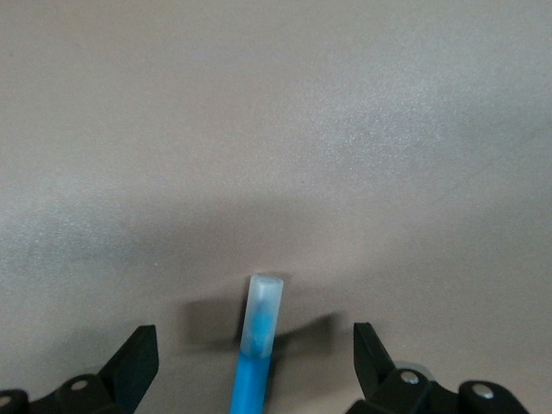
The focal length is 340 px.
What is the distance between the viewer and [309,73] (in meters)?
0.159

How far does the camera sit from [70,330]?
0.528 feet

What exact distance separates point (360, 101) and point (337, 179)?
3.9 cm

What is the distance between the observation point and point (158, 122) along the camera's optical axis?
0.157 m

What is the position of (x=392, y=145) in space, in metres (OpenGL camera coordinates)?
(0.056, 0.031, -0.162)

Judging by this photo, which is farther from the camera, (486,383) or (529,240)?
(529,240)

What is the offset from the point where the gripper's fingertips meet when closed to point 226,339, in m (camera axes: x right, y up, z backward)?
(-0.015, -0.005, -0.001)

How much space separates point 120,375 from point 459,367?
0.160 m

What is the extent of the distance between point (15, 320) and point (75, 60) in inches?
5.00

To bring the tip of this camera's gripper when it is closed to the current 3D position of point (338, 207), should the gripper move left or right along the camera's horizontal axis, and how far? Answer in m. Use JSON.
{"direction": "right", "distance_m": 0.040}

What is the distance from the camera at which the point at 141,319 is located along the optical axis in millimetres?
162

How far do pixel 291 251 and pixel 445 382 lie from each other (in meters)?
0.106

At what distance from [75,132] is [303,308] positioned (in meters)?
0.138

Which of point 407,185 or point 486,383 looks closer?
point 486,383

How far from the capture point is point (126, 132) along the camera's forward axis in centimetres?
15.7

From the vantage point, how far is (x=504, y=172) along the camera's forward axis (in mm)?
166

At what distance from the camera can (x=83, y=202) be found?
0.158 metres

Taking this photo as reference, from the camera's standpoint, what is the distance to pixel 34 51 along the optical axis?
6.02 inches

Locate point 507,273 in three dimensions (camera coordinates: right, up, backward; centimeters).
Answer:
(11.7, -3.3, -16.9)

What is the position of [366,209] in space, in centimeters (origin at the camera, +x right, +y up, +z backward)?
(4.3, 0.0, -16.4)

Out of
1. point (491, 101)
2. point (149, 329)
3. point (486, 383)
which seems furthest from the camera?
point (491, 101)

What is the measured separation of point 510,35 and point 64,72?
0.214 meters

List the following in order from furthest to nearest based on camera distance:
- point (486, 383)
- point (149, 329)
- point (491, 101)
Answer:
point (491, 101), point (149, 329), point (486, 383)

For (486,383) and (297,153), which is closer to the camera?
(486,383)

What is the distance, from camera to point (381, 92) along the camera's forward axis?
161mm

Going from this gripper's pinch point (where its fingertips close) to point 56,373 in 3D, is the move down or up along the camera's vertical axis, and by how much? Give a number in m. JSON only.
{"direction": "down", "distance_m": 0.021}

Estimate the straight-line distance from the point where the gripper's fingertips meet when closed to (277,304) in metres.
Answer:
0.018
